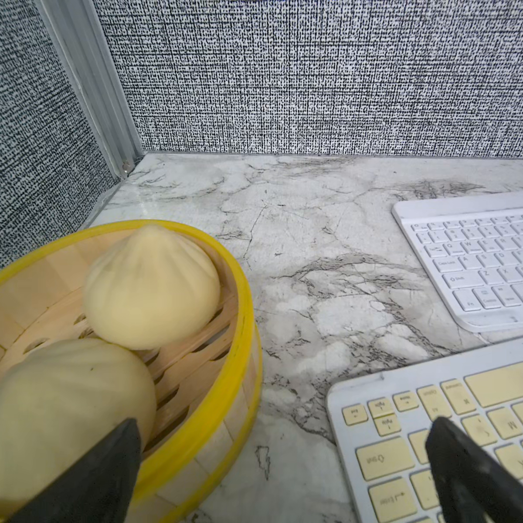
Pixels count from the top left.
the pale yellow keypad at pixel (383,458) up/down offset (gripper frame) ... down by 0.069 meters
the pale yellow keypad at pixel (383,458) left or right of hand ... right
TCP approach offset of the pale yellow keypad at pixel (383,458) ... 0.034 meters
